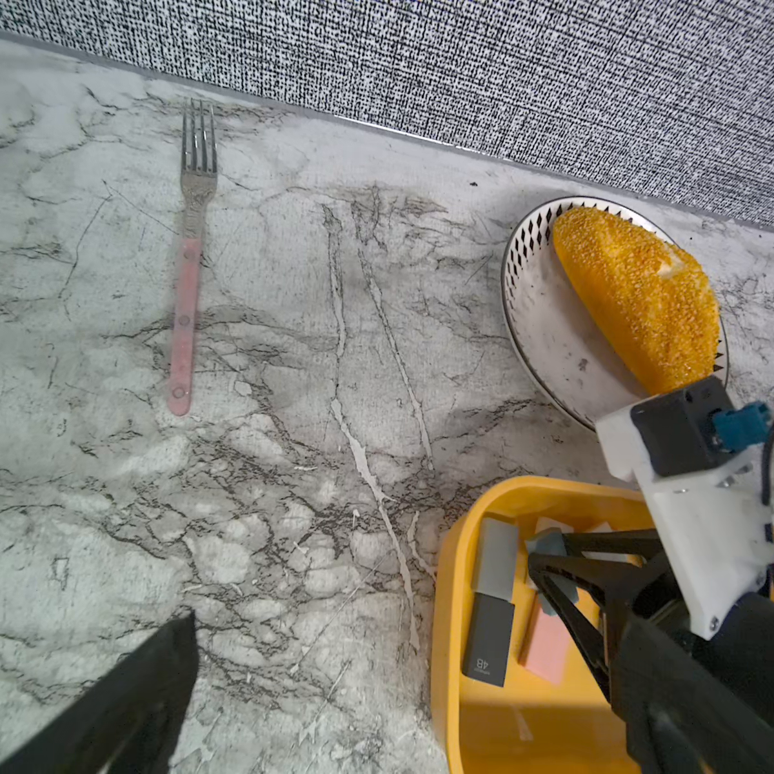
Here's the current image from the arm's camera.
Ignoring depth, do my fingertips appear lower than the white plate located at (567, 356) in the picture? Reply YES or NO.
YES.

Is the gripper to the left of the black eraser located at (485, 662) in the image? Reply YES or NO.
YES

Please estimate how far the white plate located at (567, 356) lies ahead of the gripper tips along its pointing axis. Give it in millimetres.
Around 254 millimetres to go.

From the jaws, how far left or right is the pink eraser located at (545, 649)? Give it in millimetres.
Estimate: 90 millimetres to the right.

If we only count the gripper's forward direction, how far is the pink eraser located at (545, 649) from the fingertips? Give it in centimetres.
10.8 centimetres.

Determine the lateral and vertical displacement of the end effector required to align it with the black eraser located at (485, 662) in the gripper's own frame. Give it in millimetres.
To line the gripper up with the black eraser located at (485, 662) in its own frame, it should move 50 millimetres to the right and 155 millimetres down.

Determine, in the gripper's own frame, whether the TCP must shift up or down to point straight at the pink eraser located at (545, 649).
In the tool frame, the vertical direction toward the pink eraser located at (545, 649) is down.

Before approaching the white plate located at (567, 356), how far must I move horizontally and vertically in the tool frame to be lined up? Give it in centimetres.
Aligning the claw with the white plate located at (567, 356) in the gripper's own frame takes 13.3 centimetres to the right and 4.1 centimetres down.

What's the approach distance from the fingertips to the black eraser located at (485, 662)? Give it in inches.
3.8 inches in the pointing direction.

